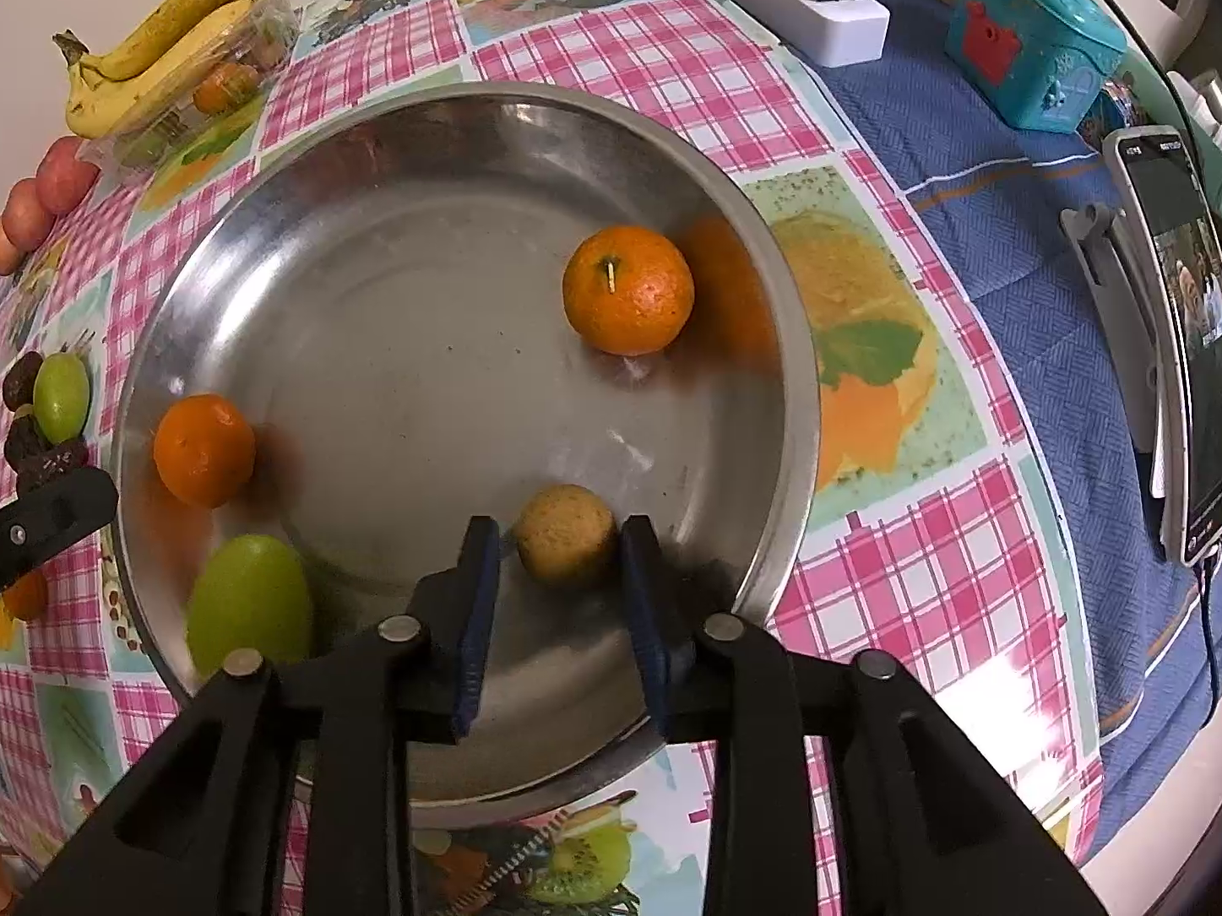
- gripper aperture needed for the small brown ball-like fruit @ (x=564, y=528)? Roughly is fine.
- 24 mm.
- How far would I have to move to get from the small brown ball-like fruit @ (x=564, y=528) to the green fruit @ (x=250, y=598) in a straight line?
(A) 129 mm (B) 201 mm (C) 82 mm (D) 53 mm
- C
